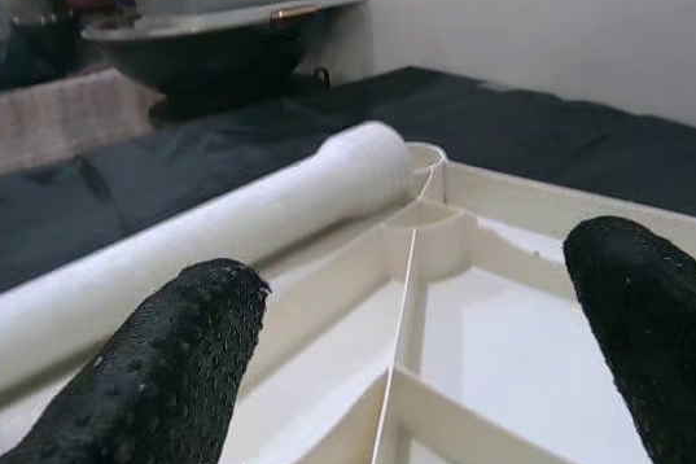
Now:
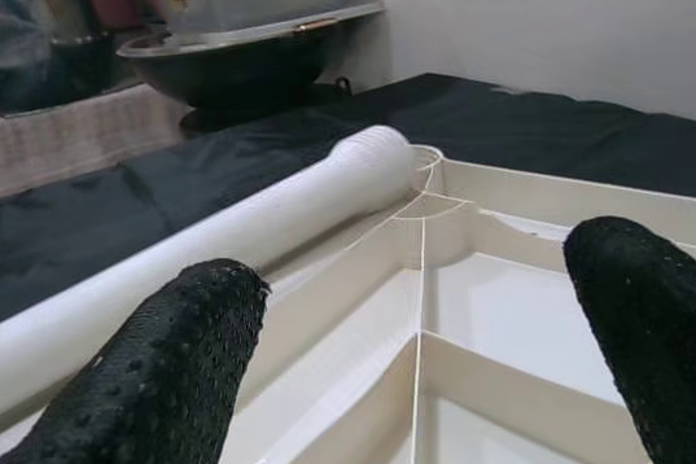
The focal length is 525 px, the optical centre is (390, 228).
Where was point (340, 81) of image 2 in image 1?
[319, 71]
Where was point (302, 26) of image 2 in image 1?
[280, 12]
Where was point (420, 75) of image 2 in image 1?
[402, 68]
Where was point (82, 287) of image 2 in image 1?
[17, 304]
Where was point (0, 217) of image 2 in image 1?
out of view
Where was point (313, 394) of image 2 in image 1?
[279, 428]
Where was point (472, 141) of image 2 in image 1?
[456, 141]
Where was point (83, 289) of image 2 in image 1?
[19, 307]
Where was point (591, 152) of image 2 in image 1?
[580, 156]
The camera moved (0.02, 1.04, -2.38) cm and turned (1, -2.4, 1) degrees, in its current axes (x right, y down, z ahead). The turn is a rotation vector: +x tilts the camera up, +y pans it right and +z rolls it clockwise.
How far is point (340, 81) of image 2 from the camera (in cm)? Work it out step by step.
Match in image 1: (319, 71)
Lens distortion: small
With the camera's turn undone = (319, 71) rotated by (-1, 2.4, -1) degrees = (339, 83)
Shift in y = 83 - 81 = 2 px, too small to triangulate
Depth ≈ 79.6 cm
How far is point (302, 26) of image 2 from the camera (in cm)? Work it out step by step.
Match in image 1: (280, 12)
Lens distortion: small
With the camera's turn undone = (280, 12) rotated by (-1, 2.4, -1) degrees = (300, 26)
Shift in x = 300 - 302 = -2 px, too small to triangulate
Depth ≈ 70.0 cm
